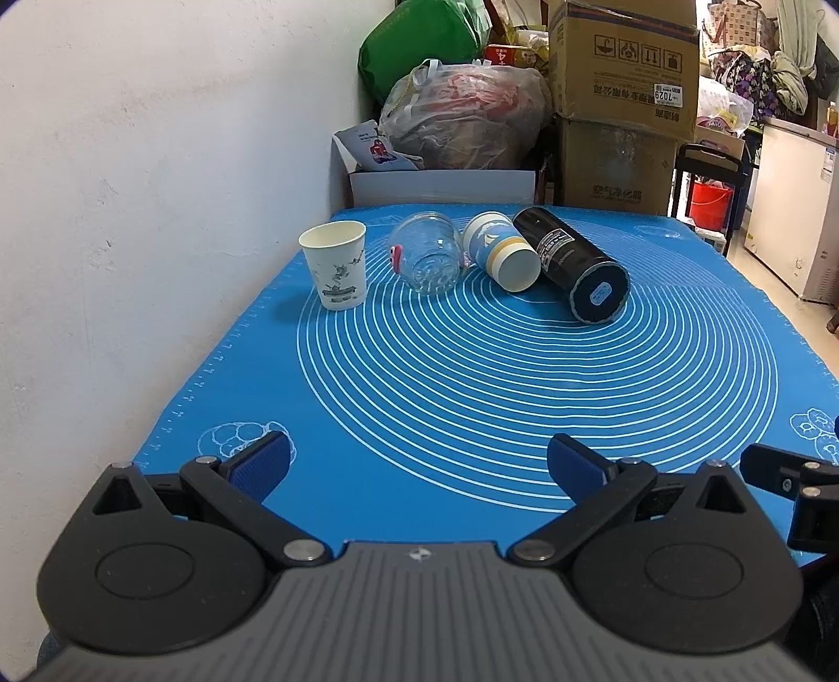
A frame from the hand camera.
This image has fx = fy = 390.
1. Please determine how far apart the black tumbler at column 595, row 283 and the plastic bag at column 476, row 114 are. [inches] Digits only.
20.6
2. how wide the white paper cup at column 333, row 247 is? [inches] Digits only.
2.2
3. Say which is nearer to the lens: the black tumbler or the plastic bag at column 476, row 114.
black tumbler
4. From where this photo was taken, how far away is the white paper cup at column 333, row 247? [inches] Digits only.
14.2
